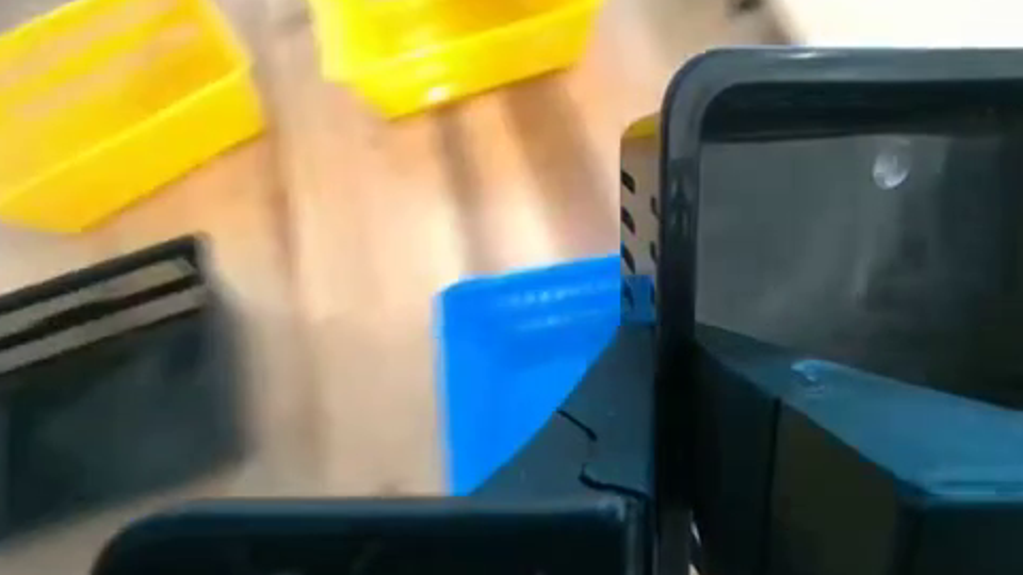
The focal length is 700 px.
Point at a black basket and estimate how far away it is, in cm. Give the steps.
Location: (71, 401)
Opposite edges: (12, 293), (84, 508)
Size in pixels = √((84 − 12)² + (508 − 293)²) = 227 px
True size ≈ 10.7 cm
Distance from the camera = focal length × true size / size in pixels = 700 × 10.7 / 227 = 33.0 cm
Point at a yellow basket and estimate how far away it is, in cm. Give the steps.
Location: (77, 111)
Opposite edges: (44, 15), (131, 200)
Size in pixels = √((131 − 44)² + (200 − 15)²) = 204 px
True size ≈ 12.0 cm
Distance from the camera = focal length × true size / size in pixels = 700 × 12.0 / 204 = 41.2 cm
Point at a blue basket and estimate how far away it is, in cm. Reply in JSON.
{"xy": [527, 320], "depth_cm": 33.3}
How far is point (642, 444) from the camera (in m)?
0.07
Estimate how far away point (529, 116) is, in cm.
41.4
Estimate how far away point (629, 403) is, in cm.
7.6
